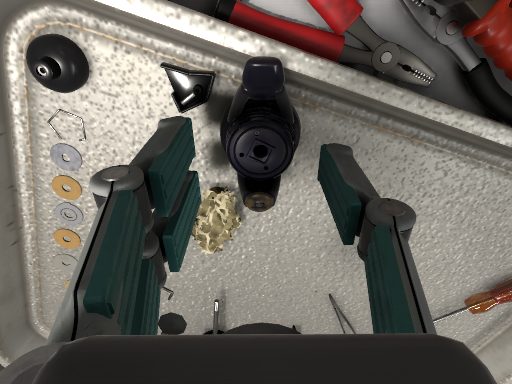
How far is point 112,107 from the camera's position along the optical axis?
166 millimetres

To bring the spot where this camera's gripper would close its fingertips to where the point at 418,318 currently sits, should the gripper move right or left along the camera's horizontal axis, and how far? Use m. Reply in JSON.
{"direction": "right", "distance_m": 0.033}

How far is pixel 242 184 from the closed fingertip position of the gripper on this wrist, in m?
0.036

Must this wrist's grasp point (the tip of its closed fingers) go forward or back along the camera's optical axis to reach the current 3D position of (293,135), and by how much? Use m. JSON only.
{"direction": "forward", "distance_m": 0.020}

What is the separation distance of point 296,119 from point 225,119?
0.036 meters

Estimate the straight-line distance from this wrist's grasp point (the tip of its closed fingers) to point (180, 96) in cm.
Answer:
6.6

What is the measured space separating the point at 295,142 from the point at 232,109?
0.123ft

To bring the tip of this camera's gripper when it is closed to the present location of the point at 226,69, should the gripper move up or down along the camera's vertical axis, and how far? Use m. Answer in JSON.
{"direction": "up", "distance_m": 0.056}

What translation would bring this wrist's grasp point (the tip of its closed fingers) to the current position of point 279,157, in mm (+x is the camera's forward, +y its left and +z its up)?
(19, -10, 12)

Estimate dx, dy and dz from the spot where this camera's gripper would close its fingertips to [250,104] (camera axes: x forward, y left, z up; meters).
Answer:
(0.021, 0.004, 0.038)

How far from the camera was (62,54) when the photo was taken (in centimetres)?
14.2

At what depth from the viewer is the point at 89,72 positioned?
0.157 m

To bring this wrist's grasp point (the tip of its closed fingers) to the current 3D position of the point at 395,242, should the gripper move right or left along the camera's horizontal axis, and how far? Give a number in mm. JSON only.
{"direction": "right", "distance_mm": 37}

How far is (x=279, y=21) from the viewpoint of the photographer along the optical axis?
139 millimetres

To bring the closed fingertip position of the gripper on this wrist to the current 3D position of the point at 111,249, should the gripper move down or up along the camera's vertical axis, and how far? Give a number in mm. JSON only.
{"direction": "down", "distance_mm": 17}

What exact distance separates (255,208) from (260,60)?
0.235 feet

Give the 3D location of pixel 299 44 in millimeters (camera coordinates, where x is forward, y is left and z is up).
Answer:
(143, -20, 67)

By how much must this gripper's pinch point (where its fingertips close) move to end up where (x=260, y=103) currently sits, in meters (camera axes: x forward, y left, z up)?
(0.020, -0.001, 0.038)

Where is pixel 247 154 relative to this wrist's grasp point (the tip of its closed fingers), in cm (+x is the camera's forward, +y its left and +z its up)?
(1.7, 0.5, 1.3)

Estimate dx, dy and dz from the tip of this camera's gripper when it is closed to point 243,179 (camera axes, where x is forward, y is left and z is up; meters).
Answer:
(0.038, 0.008, 0.002)
